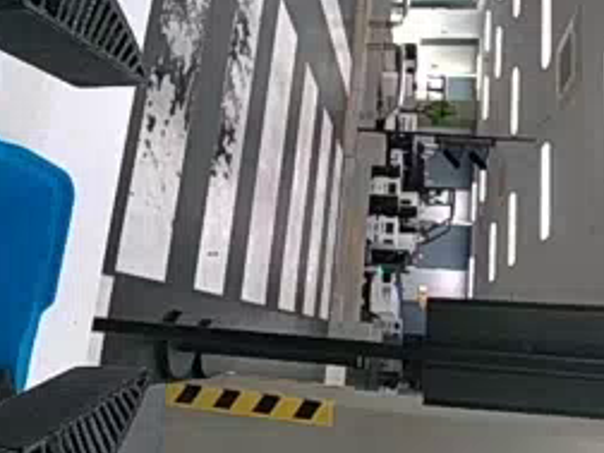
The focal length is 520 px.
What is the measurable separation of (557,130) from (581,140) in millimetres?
991

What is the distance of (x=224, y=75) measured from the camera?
289.0cm

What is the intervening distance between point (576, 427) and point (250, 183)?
2269 mm

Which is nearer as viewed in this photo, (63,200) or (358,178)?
(63,200)

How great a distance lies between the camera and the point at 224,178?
2.983 m

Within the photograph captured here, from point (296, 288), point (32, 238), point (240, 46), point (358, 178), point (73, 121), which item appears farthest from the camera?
point (358, 178)

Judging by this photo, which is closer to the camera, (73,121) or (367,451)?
(73,121)

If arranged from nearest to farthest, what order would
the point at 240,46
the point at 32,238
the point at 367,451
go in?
1. the point at 32,238
2. the point at 367,451
3. the point at 240,46

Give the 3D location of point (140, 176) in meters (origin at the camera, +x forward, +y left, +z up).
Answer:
(2.131, 0.644, 0.203)

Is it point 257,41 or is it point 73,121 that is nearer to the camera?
point 73,121

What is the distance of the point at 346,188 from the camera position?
7.107 meters

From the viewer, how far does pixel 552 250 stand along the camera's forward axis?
19.068 feet

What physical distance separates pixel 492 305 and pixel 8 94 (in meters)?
1.475

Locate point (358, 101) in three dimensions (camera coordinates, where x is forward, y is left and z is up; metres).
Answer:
(6.969, -0.767, 1.682)

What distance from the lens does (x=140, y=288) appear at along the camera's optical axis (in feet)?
7.176

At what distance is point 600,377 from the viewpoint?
1.431 metres

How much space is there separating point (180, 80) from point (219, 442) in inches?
64.19

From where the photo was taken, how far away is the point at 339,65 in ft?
20.309

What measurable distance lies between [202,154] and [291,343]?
1.368 metres

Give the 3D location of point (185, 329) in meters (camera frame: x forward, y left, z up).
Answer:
(1.700, 0.370, -0.331)

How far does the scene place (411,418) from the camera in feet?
7.139

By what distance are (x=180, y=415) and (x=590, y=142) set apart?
4.411 m

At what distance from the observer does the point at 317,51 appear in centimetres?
500.8
